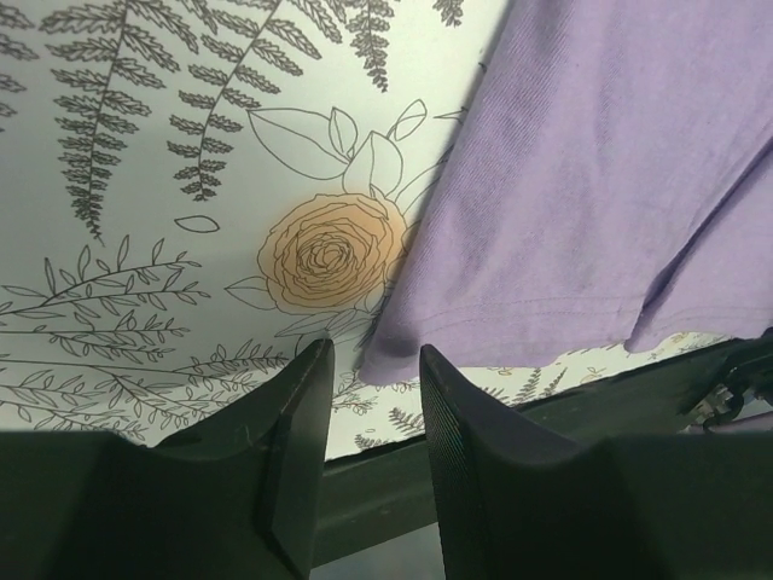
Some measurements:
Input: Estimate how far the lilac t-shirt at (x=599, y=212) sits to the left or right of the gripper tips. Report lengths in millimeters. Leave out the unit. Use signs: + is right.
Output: 72
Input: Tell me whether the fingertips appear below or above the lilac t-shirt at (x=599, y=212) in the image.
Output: below
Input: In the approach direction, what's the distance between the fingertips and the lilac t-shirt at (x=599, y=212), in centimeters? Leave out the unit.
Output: 4
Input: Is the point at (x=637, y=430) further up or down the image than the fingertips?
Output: down
